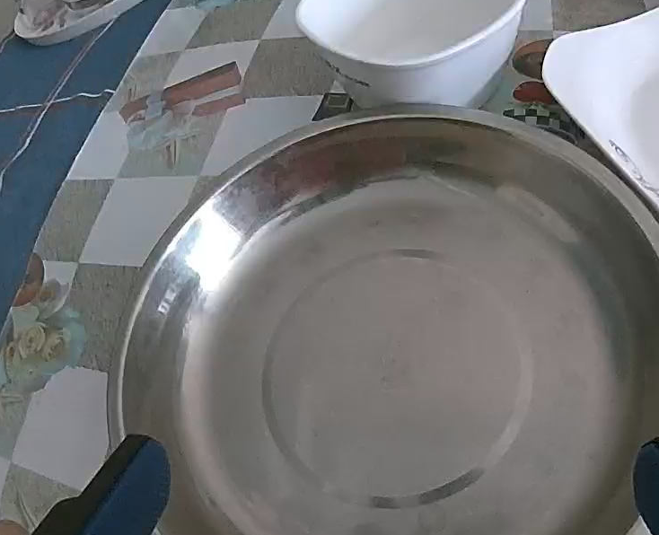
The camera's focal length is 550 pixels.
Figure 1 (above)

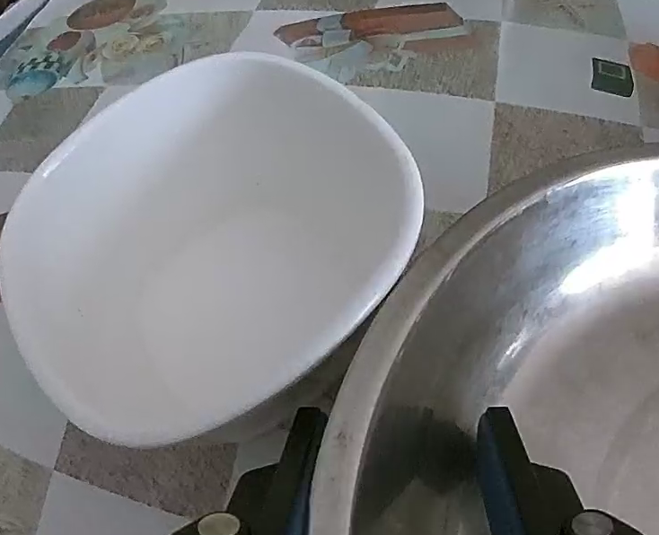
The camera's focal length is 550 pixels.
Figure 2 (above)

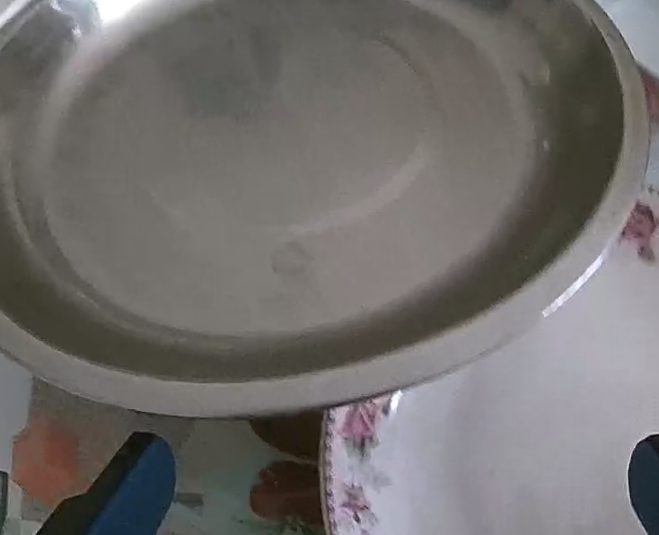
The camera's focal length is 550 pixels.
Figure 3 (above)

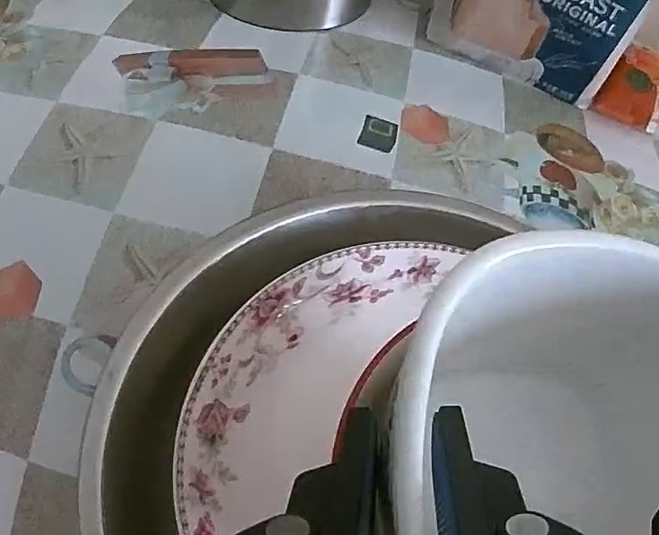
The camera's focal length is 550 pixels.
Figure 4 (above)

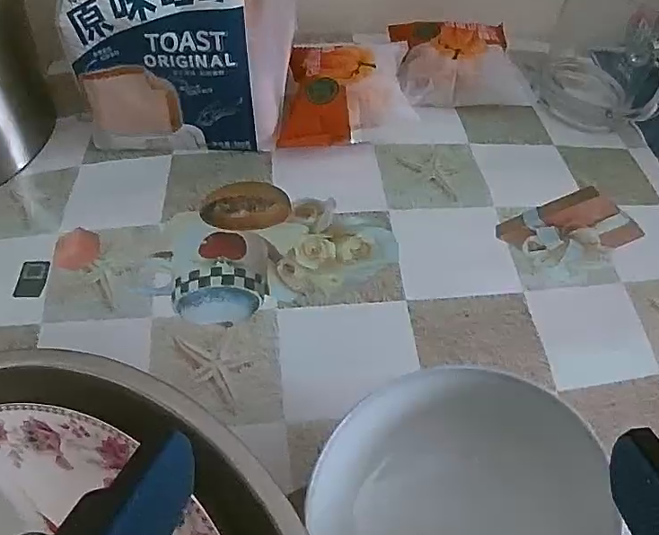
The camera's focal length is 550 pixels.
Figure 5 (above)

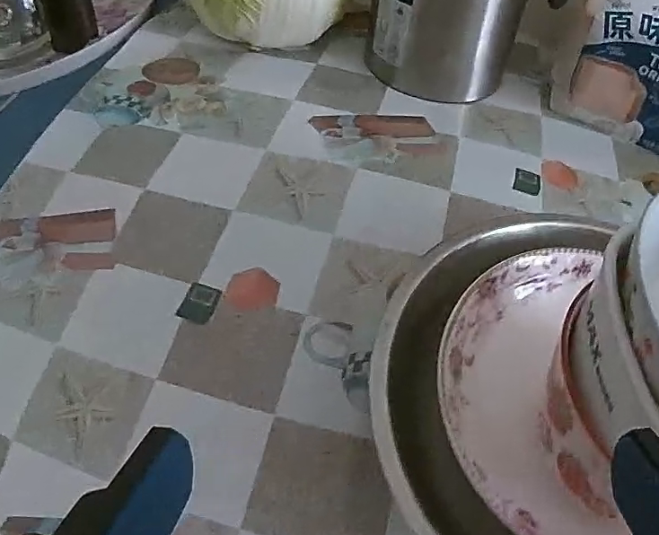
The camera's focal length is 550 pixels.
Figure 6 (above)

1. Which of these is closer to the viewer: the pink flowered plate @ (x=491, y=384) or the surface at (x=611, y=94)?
The pink flowered plate @ (x=491, y=384).
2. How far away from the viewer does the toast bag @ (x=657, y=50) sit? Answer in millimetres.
346 mm.
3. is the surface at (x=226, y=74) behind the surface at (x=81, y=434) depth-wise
Yep.
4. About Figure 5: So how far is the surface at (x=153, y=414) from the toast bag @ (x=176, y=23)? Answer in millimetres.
201 mm.
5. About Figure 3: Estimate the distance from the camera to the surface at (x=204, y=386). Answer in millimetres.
102 mm.
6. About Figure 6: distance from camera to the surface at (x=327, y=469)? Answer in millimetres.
255 mm.
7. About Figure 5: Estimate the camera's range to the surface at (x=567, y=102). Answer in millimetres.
378 mm.
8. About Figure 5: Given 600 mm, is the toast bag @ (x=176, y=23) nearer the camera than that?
Yep.
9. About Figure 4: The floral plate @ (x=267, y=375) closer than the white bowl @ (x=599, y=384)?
Nope.
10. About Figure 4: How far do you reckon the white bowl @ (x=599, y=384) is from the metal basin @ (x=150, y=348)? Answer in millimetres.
139 mm.
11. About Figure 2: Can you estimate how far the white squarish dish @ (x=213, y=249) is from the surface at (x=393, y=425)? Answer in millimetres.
112 mm.
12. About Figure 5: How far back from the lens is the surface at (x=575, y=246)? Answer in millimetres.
310 mm.
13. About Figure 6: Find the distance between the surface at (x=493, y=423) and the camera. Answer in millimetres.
239 mm.
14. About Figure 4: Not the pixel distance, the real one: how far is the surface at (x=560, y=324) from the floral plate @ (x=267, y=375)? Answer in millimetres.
104 mm.
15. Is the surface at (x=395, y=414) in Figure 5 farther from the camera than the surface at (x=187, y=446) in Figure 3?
Yep.
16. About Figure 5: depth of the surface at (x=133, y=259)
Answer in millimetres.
298 mm.
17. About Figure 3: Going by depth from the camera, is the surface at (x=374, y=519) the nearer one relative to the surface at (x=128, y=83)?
Yep.
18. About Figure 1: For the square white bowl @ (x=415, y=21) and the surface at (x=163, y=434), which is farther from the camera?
The square white bowl @ (x=415, y=21).
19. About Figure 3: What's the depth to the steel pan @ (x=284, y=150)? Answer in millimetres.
181 mm.
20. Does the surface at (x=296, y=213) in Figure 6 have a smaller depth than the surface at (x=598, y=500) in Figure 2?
Nope.
